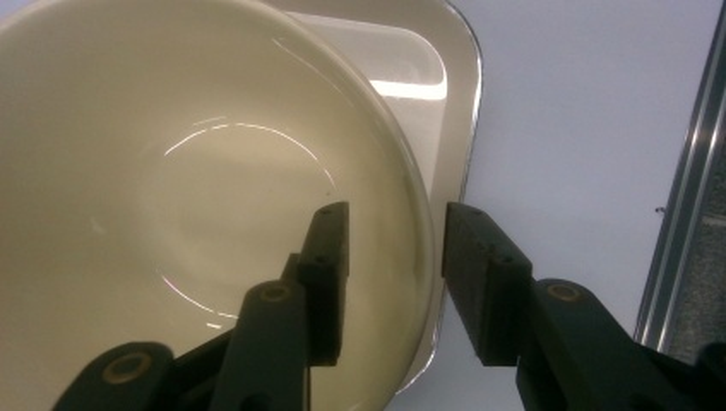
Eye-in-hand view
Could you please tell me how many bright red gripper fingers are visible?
Two gripper fingers are visible, but they are black rather than bright red.
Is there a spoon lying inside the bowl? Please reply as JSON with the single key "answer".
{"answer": "no"}
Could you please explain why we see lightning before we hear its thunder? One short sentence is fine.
Light travels much faster through air than sound does.
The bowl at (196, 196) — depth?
About 0.160 metres
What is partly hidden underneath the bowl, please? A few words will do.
A light-coloured tray
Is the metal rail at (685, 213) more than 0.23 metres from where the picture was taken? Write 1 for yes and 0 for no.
0
